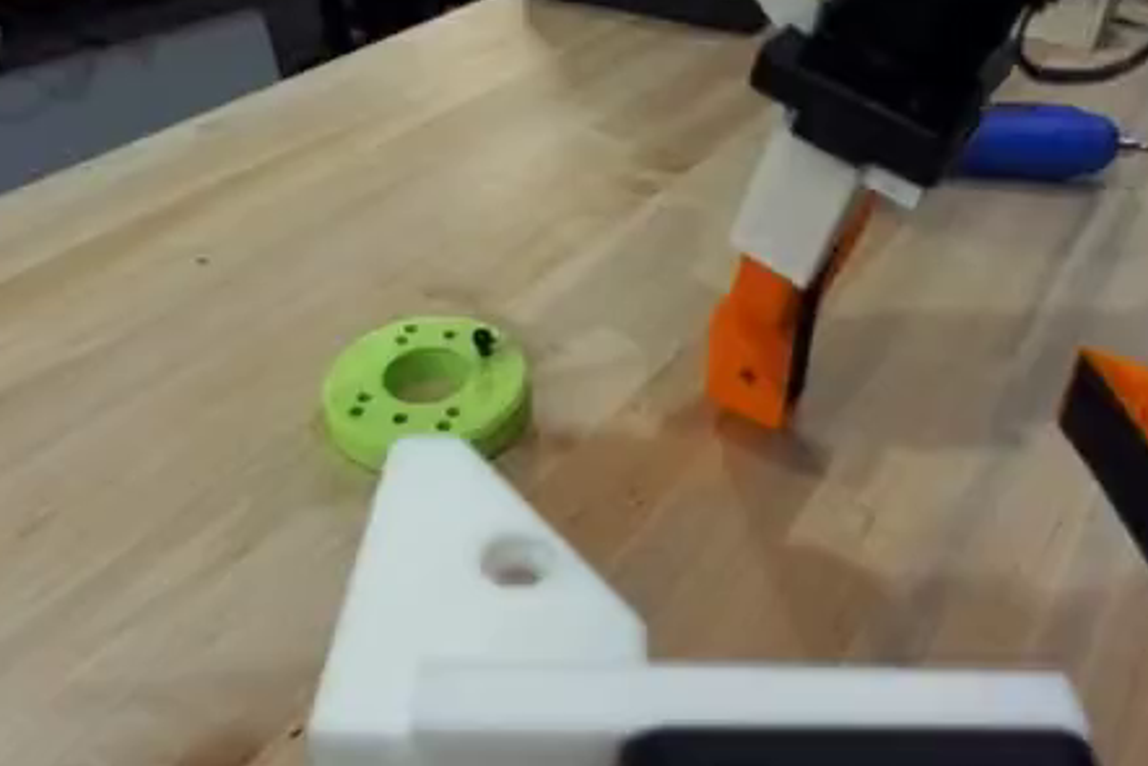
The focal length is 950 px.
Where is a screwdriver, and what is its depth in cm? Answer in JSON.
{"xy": [1037, 141], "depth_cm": 57.9}
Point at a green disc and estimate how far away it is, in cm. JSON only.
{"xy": [429, 377], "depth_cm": 43.4}
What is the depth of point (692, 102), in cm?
68.6
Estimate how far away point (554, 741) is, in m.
0.087
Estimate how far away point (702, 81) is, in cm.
71.5
